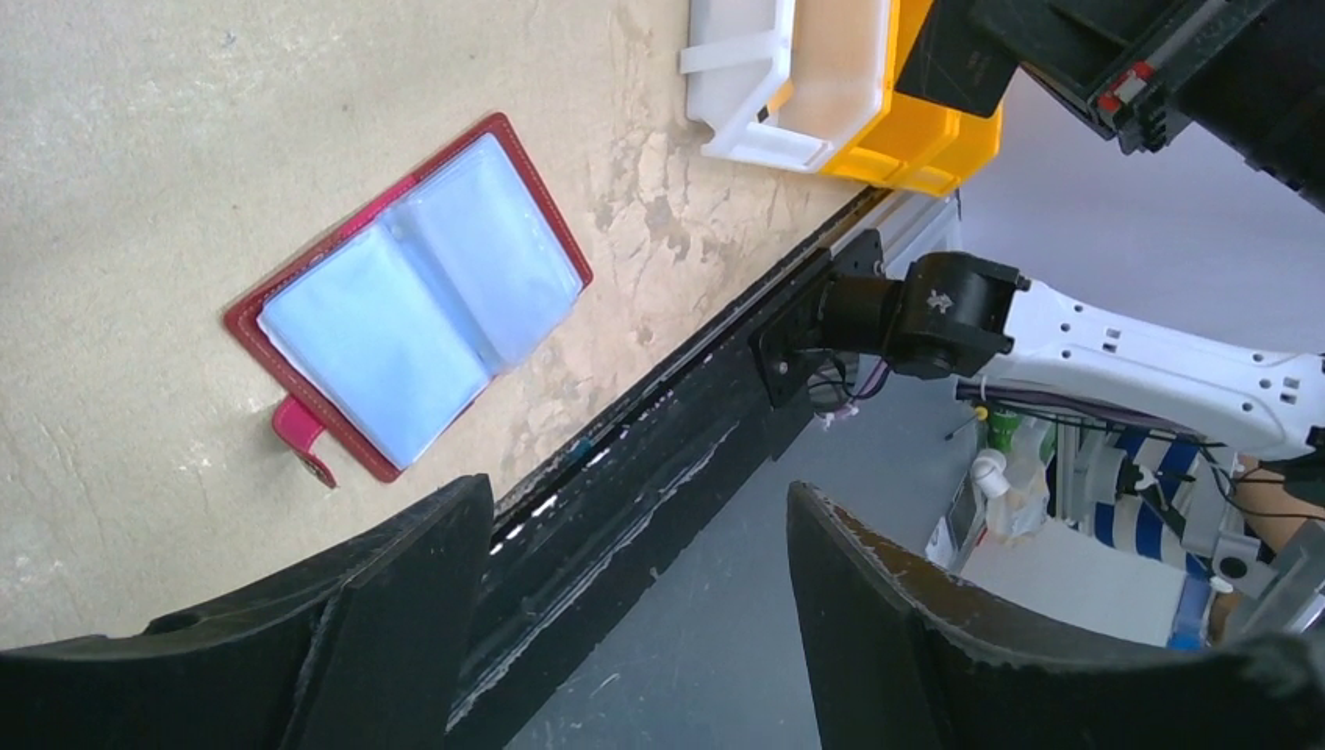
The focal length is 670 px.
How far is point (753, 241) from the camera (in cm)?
50.2
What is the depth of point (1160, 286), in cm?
66.1
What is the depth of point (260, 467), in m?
0.28
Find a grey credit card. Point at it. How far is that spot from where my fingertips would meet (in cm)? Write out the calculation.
Where the fingertips would meet: at (636, 491), depth ≈ 14.8 cm
Grey credit card: at (958, 69), depth ≈ 32.4 cm
Forward = object depth − fingertip depth = 32.4 − 14.8 = 17.6 cm
Right of the fingertips ≈ 14.7 cm
Down from the fingertips ≈ -17.5 cm
Total distance = √(forward² + right² + down²) = √(17.6² + 14.7² + (-17.5)²) = 28.8 cm
